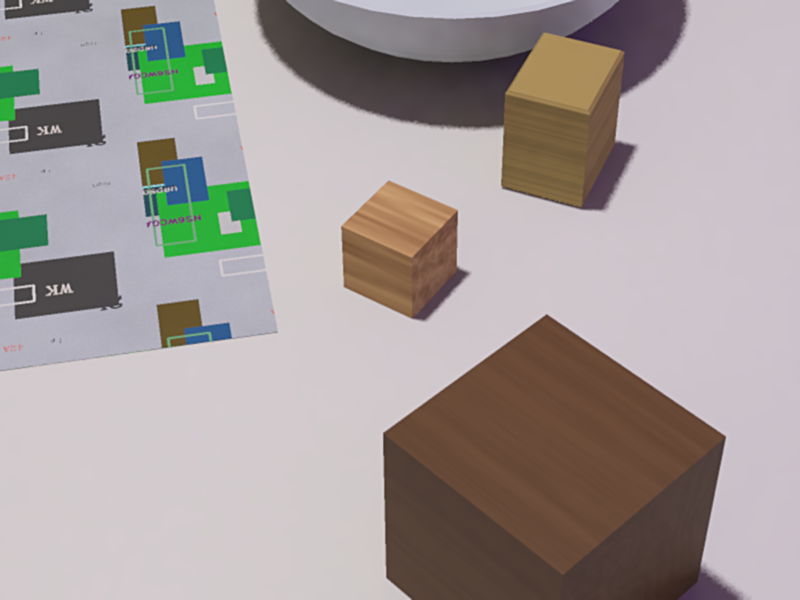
Say whether the block at (561,119) sits closer to the lens than the spot at pixel (415,590) does. no
What's the camera's distance to the spot at pixel (434,403)? Answer in meters. about 0.399m
Verify: the spot at pixel (92,135) has smaller depth from the camera than the spot at pixel (492,356). no
Camera-to-spot at pixel (544,219) range? Answer in meters. about 0.534m
How far is the spot at pixel (102,216) located from the block at (561,119)? Answer in meters. about 0.151m
